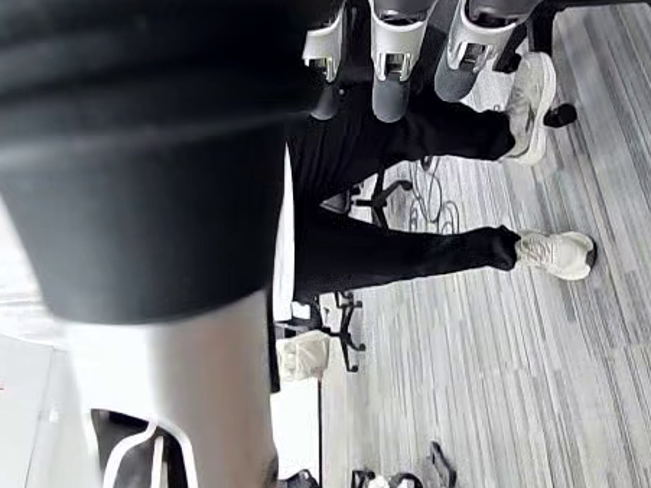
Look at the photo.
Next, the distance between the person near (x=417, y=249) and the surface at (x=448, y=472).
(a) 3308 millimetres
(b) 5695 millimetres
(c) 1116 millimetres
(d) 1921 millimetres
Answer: c
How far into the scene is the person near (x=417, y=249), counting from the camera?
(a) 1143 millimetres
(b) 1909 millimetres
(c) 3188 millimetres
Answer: a
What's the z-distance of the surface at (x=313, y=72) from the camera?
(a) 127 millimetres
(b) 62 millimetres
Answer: b
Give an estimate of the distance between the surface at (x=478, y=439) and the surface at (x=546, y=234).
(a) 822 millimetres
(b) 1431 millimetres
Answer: a
